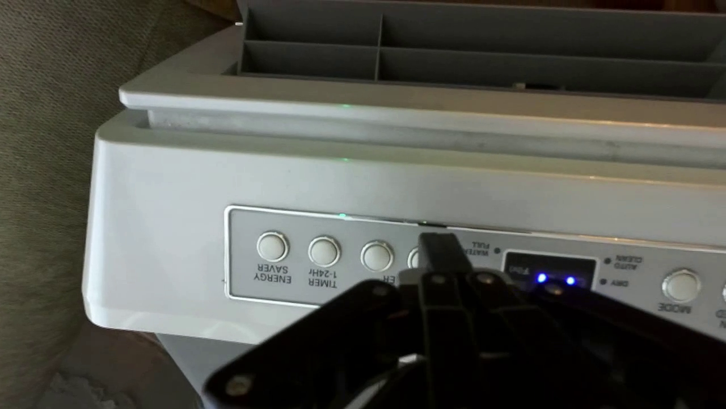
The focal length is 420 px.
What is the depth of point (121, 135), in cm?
21.0
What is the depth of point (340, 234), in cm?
19.9
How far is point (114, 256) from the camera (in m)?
0.217
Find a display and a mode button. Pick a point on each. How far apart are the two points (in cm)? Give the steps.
Display: at (525, 264), depth ≈ 19.3 cm
Mode button: at (682, 286), depth ≈ 18.7 cm
Offset across the image ≈ 6.8 cm
Depth offset = 19.3 - 18.7 = 0.6 cm
Straight-line distance = sqrt(offset across the image^2 + depth offset^2) = sqrt(6.8^2 + 0.6^2) = 6.8 cm
